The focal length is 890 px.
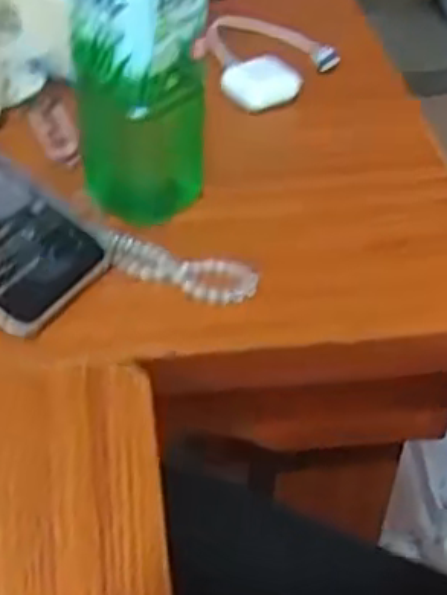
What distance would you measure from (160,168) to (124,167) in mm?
22

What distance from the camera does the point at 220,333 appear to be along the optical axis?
451 mm

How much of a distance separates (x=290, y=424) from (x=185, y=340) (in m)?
0.099

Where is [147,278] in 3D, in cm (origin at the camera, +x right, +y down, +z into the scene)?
(-4.1, -1.0, 47.5)

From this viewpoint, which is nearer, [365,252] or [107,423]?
[107,423]

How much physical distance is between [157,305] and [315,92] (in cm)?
22.8

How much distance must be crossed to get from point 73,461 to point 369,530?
0.266 m

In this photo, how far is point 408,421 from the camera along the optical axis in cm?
52.9

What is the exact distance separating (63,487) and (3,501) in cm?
2.6

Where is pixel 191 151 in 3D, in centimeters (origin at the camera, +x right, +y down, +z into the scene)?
(-1.9, -8.3, 51.1)

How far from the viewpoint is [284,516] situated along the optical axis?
0.481 m

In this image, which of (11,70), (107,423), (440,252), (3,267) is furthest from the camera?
(11,70)

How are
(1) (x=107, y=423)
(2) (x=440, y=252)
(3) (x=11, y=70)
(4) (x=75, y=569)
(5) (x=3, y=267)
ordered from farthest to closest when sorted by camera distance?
1. (3) (x=11, y=70)
2. (2) (x=440, y=252)
3. (5) (x=3, y=267)
4. (1) (x=107, y=423)
5. (4) (x=75, y=569)

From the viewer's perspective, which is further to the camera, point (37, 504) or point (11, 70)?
point (11, 70)

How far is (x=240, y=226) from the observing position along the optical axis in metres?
0.512

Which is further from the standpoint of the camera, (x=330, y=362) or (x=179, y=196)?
(x=179, y=196)

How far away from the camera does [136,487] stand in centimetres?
37.6

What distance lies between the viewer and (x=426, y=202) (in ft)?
1.737

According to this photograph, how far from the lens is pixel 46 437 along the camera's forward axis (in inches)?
15.46

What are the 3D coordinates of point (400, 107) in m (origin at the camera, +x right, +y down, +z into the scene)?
(0.114, -0.123, 0.589)

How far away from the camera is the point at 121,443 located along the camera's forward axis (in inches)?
15.40

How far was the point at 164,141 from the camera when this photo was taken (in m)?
0.491

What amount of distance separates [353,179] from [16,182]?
0.201 metres
